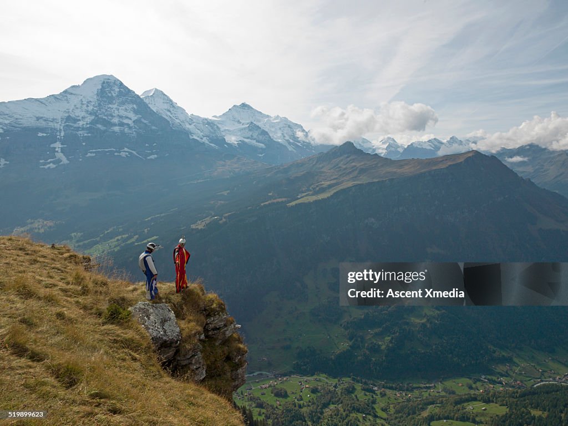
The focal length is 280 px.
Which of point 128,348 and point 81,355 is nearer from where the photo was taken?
point 81,355

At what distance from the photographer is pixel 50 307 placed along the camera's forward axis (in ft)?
47.2

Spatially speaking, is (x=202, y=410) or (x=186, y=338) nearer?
(x=202, y=410)

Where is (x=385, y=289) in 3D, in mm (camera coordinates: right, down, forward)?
(23779, 17916, 65875)

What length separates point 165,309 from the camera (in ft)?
60.0

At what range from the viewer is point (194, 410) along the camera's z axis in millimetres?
13148

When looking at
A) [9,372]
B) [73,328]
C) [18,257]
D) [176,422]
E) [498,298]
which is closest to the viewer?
[9,372]

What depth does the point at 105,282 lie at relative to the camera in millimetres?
19547

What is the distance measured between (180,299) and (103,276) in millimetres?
6035

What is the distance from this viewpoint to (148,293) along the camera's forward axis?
62.8ft

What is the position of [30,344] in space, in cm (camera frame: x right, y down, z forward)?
(-977, 508, 1082)

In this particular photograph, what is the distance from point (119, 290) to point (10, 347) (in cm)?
906

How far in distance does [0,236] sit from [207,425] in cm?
2375

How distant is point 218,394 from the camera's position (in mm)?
18719

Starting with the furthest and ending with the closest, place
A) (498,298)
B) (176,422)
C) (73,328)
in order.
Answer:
(498,298) → (73,328) → (176,422)

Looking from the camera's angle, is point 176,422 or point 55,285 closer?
point 176,422

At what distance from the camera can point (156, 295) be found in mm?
19391

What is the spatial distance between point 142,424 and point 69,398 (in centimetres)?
251

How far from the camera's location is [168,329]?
1717 cm

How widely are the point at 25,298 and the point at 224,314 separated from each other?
40.7ft

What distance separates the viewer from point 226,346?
22109 millimetres

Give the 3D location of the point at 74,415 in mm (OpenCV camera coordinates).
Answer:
(-6236, 6038, 8352)

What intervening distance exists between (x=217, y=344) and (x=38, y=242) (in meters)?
18.7
